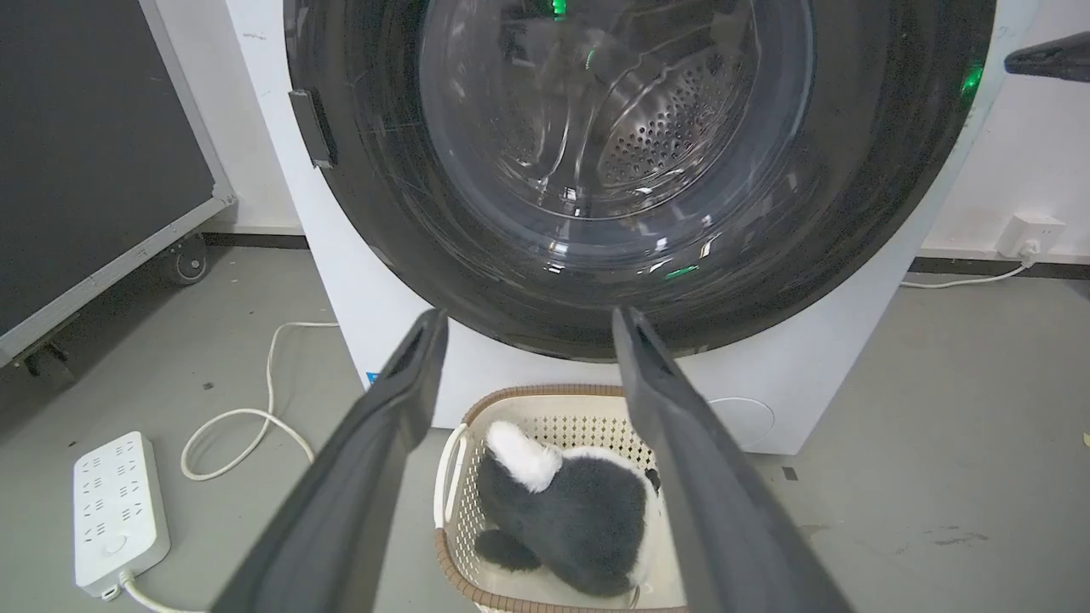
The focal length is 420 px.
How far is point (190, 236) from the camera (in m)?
1.00
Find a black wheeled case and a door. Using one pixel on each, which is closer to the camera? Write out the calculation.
Black wheeled case: at (85, 154), depth ~ 73.0 cm
Door: at (384, 212), depth ~ 37.4 cm
Comparison: 37.4 < 73.0
Closer to the camera: door
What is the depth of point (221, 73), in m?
0.88
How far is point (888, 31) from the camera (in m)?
0.25
